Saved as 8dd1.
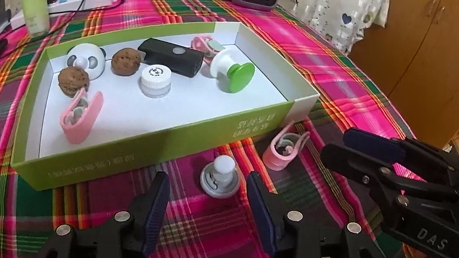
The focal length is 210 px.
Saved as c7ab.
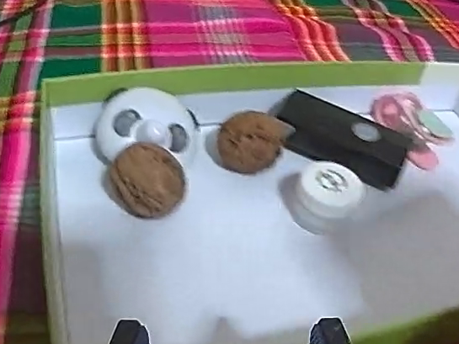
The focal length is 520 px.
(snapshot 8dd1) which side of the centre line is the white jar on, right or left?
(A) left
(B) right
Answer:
(A) left
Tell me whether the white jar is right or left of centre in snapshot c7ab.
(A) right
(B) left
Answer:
(A) right
